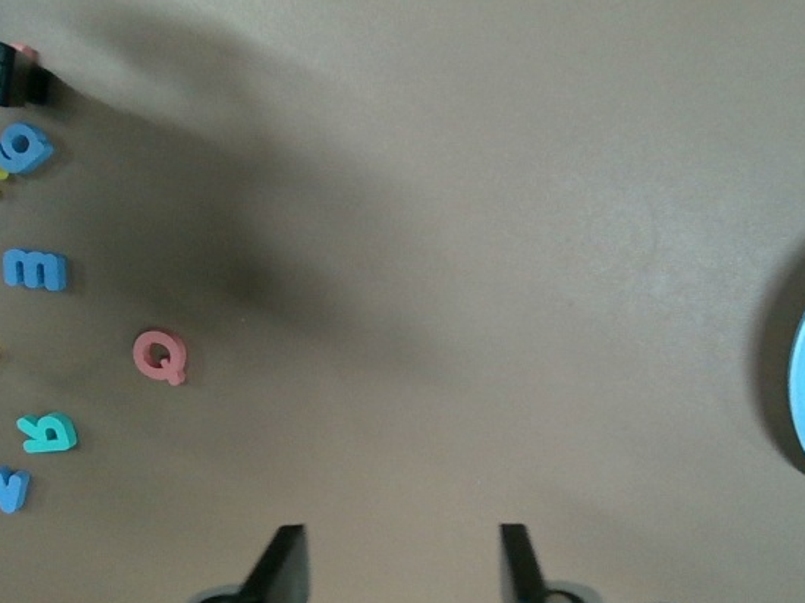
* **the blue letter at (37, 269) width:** 2.4 centimetres
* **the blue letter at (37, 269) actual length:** 4.0 centimetres
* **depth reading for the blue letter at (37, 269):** 36.0 centimetres
